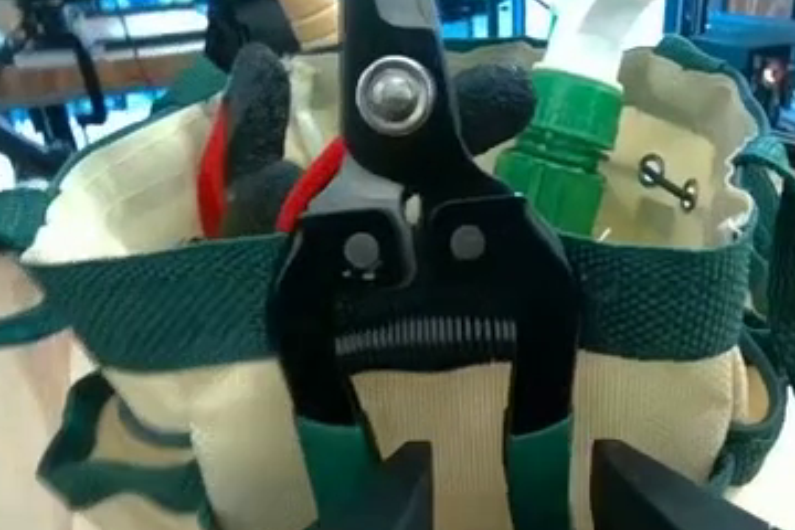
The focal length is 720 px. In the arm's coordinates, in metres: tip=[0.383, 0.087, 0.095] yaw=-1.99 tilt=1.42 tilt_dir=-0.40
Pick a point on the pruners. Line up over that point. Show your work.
Pruners: at (420, 294)
Going straight down, the gripper lands at: (529, 498)
Offset right in the picture ≈ -0.012 m
Offset up in the picture ≈ 0.011 m
Picture right, in the arm's axes = (cos(yaw), sin(yaw)) = (cos(-1.99), sin(-1.99)) = (-0.407, -0.913)
Picture up, in the arm's axes = (-sin(yaw), cos(yaw)) = (0.913, -0.407)
Move = offset right × picture right + offset up × picture up = -0.012 × (-0.407, -0.913) + 0.011 × (0.913, -0.407) = (0.015, 0.006) m
Target = tip + move = (0.383, 0.087) + (0.015, 0.006) = (0.398, 0.093) m
Length of the move = √(0.015² + 0.006²) = 0.016 m
Lined up before moving (within 0.02 m)? 0.016 < 0.02, so yes
